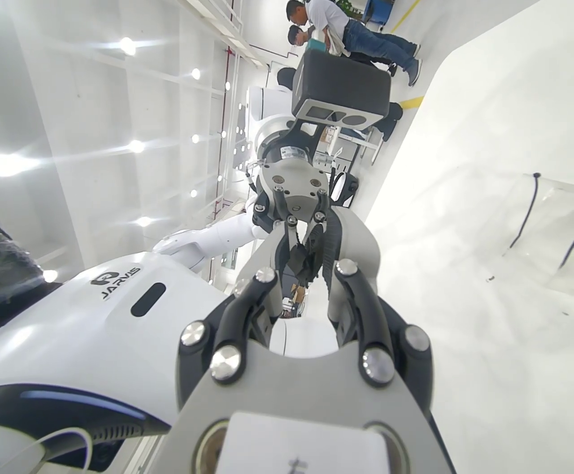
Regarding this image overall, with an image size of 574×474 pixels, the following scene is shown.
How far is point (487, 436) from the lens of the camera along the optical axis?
220 mm

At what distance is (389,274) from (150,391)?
1.611ft

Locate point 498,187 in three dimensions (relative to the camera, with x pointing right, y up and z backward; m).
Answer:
(0.284, 0.050, -0.291)

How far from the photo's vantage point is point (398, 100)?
254.6 centimetres

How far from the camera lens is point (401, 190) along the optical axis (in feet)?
1.812

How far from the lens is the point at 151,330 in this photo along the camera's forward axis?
0.326 metres

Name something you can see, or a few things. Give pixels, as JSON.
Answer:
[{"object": "black zip tie", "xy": [527, 212]}]

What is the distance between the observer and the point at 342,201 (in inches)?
128.43

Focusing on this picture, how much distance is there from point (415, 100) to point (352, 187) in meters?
1.413

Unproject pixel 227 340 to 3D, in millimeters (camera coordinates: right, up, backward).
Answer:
(-24, -37, -62)

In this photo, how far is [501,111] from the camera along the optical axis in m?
0.323

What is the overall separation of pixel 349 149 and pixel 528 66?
3589 mm

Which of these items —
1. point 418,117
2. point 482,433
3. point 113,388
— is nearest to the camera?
point 482,433

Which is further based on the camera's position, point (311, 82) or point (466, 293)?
point (466, 293)

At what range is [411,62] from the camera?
2.180 metres

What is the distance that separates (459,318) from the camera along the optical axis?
0.291 meters

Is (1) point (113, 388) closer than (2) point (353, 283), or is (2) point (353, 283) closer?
(2) point (353, 283)

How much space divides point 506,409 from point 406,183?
1.460 feet
